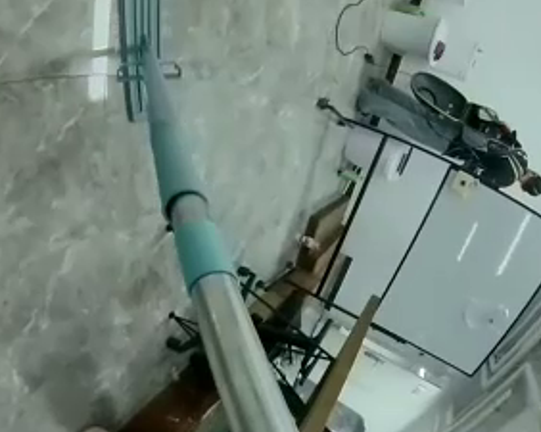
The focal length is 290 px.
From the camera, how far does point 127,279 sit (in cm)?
92.2

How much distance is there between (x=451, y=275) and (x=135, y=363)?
6.280ft

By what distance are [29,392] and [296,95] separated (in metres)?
1.625

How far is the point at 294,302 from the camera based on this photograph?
132.2 cm

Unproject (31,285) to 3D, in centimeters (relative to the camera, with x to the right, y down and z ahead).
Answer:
(-60.7, 13.4, 61.3)

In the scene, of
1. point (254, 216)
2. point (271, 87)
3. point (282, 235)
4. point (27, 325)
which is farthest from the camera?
point (282, 235)

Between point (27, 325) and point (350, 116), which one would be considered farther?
point (350, 116)

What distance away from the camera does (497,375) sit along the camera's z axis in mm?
2381

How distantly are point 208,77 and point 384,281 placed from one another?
3040 mm

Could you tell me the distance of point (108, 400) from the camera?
3.159ft

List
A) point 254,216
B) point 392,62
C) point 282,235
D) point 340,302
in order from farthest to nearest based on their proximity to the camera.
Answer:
point 340,302 > point 392,62 > point 282,235 > point 254,216

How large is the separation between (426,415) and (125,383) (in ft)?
14.690

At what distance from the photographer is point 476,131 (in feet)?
6.483

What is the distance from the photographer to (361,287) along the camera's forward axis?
11.171ft

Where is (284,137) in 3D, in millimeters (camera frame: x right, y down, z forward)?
(72, -412, 1556)

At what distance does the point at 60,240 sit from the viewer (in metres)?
0.669

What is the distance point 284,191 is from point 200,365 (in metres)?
1.176

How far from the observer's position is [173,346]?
123.4 centimetres

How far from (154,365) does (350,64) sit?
2138 mm

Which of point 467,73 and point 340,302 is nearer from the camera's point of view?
point 467,73

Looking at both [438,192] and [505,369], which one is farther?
[505,369]

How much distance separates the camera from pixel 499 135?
1928 mm

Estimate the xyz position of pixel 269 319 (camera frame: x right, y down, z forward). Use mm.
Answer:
(-8, 457, 1230)
